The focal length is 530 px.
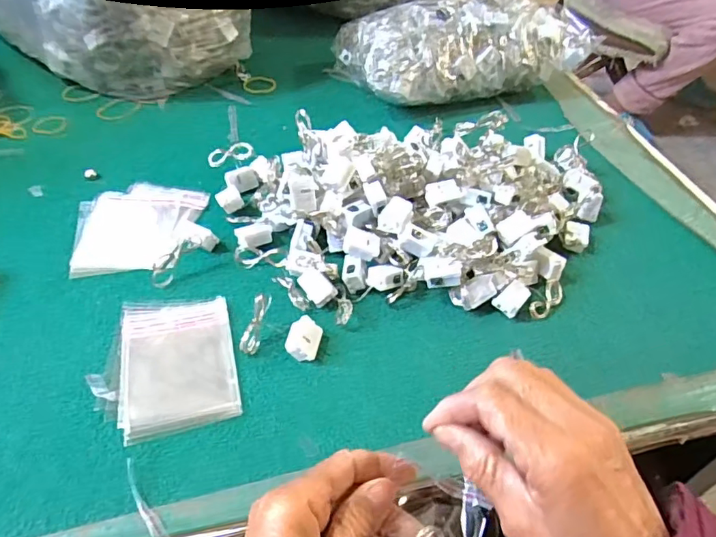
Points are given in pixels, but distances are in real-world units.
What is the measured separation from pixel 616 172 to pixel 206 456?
1.514ft

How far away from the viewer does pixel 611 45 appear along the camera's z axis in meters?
1.428

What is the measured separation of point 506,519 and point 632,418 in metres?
0.161

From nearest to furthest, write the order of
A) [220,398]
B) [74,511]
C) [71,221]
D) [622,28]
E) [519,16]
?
[74,511] → [220,398] → [71,221] → [519,16] → [622,28]

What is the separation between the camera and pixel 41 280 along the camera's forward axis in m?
0.408

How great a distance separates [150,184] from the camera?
0.494 meters

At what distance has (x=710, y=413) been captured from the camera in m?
0.353

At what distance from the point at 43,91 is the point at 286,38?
29.8 cm

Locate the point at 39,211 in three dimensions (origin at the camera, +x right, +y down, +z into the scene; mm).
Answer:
(-270, -48, 460)

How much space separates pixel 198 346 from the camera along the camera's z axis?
0.367 meters

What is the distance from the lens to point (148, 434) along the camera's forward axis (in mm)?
325

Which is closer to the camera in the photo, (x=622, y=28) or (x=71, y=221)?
(x=71, y=221)

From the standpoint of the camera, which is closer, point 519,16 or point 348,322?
point 348,322

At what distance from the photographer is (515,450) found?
0.745 ft

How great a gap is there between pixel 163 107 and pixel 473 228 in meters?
0.375

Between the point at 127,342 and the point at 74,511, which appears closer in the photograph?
the point at 74,511

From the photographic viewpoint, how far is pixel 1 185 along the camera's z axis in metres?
0.485

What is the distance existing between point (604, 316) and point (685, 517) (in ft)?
0.650

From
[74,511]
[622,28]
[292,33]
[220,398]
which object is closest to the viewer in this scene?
[74,511]

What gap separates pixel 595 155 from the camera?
1.808ft

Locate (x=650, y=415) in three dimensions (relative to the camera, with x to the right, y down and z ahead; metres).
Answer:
(0.198, 0.099, 0.352)

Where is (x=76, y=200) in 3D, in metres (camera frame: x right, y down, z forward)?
(-0.246, -0.059, 0.475)

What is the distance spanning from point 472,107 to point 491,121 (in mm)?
180
